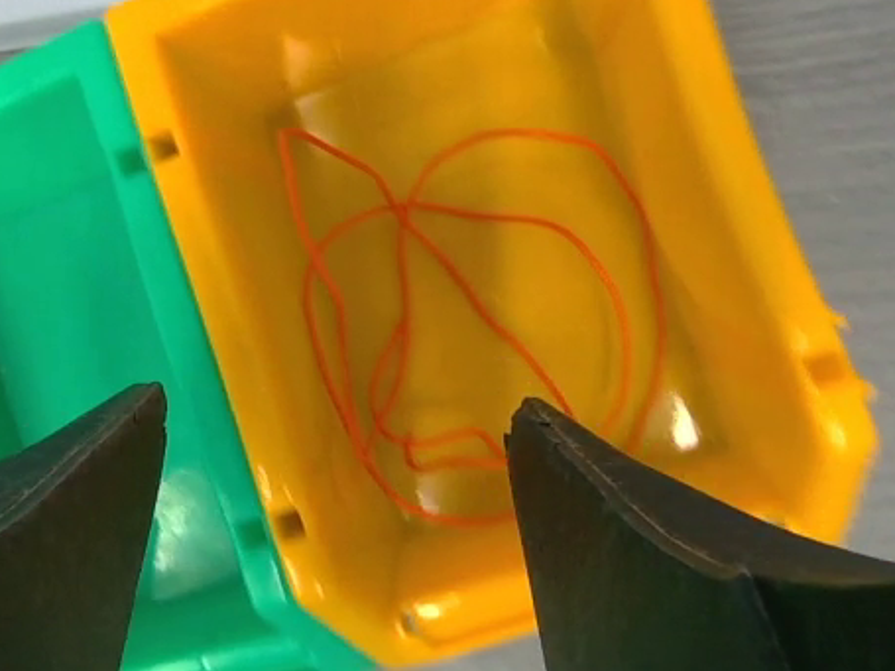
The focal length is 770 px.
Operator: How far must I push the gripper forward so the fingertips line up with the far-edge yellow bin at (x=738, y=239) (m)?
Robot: about 0.034 m
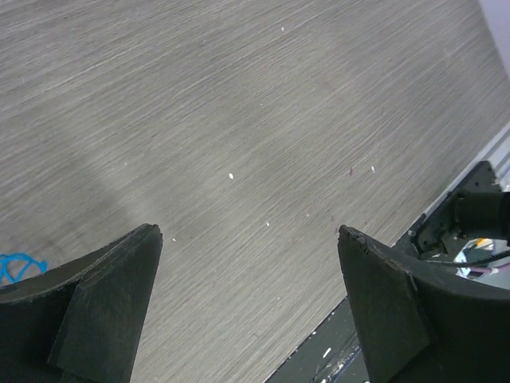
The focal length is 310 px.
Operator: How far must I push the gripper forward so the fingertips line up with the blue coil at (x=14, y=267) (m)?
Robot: about 0.025 m
